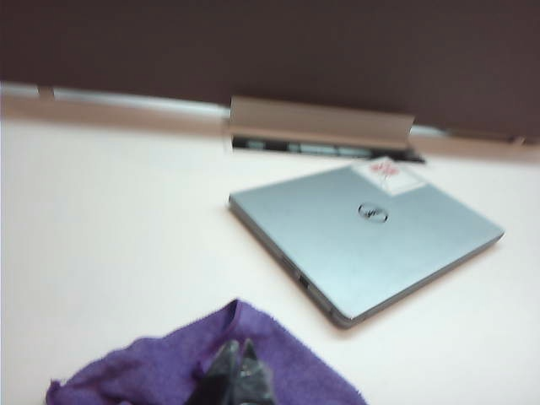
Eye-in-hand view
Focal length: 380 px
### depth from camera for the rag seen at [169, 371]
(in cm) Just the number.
29.3

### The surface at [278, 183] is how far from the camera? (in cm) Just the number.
54.0

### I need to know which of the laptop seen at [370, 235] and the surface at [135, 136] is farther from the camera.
surface at [135, 136]

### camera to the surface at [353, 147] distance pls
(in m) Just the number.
0.741

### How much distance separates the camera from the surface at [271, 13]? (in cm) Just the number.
63.3

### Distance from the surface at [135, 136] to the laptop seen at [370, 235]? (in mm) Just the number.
404

